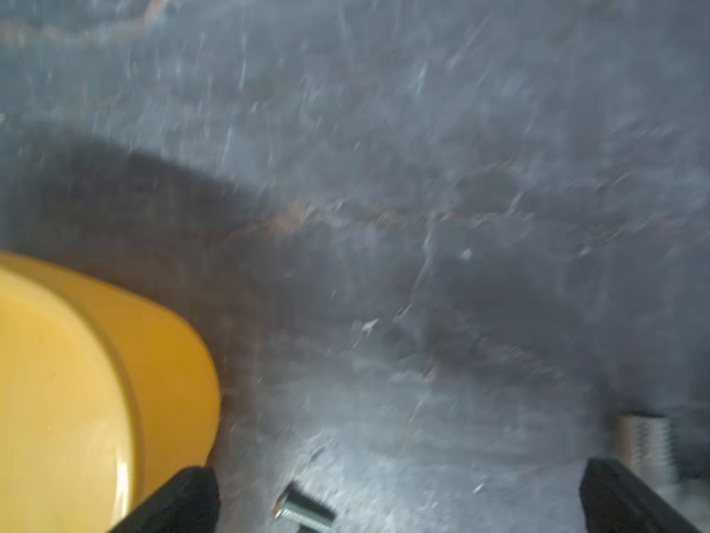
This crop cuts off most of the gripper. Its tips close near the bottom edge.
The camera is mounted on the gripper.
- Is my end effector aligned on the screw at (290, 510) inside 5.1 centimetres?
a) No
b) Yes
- a
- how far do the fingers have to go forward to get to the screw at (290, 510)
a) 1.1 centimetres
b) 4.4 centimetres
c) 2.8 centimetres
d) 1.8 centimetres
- b
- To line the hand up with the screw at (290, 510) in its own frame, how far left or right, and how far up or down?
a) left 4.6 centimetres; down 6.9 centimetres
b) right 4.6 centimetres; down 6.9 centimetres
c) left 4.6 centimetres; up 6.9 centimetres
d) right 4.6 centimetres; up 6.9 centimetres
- a
